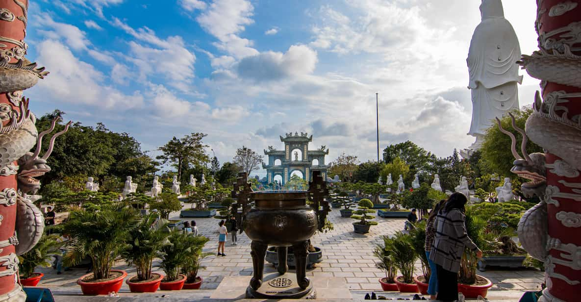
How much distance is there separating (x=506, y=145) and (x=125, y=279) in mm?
14184

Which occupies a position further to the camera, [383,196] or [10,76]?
[383,196]

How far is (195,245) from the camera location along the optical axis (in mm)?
5543

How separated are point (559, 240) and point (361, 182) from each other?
993 inches

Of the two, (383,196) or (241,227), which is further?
(383,196)

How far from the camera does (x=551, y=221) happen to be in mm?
2438

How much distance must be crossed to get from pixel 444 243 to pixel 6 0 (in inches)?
182

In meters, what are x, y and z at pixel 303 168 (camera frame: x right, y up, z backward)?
(1.75, -2.37, -40.91)

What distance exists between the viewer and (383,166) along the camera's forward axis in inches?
1337

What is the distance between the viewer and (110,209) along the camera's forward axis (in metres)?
5.41

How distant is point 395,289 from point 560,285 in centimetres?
329

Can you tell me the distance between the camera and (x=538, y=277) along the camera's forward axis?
21.6 ft

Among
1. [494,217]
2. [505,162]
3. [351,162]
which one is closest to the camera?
[494,217]

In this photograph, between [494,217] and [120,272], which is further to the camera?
[494,217]

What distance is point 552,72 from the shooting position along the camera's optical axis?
2.39 meters

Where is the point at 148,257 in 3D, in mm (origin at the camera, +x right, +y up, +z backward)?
(-2319, -1731, -5043)

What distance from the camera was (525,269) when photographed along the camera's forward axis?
23.3 ft

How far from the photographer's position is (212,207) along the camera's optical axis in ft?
67.0

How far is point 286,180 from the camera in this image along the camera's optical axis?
41.4 m

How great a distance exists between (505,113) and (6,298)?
3247cm

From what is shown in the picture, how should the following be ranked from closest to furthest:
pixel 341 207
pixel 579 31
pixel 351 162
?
1. pixel 579 31
2. pixel 341 207
3. pixel 351 162

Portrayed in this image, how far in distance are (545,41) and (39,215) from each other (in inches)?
179

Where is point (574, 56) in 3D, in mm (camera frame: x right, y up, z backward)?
(2112, 706, -2301)
